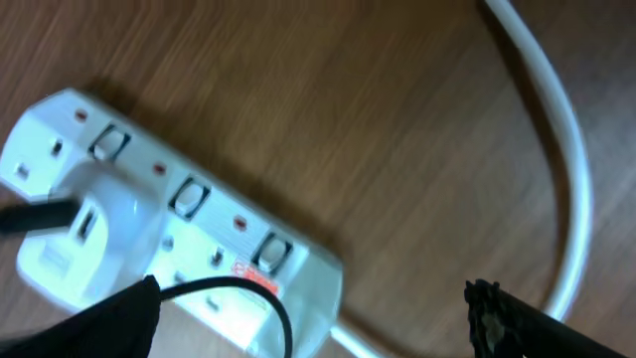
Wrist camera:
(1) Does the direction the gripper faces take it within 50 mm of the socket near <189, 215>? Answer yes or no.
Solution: no
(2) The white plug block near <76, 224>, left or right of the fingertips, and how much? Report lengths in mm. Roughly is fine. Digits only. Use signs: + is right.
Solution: -106
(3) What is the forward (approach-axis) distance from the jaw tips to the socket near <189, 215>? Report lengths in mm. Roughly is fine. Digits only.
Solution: 77
